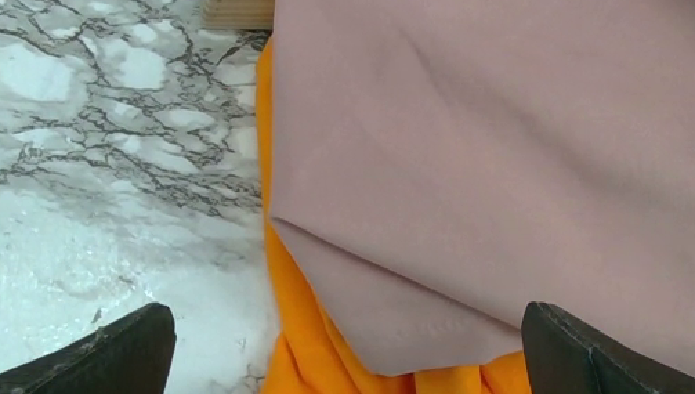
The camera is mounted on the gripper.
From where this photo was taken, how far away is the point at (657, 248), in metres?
That's 0.180 m.
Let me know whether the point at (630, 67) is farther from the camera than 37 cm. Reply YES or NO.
NO
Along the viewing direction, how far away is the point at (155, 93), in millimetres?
Depth: 293 mm.
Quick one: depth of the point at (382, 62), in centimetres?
It's roughly 21.9 cm from the lens.
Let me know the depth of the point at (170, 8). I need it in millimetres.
It's about 304 mm away.
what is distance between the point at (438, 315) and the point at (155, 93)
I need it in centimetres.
About 17.3 cm, straight-line.
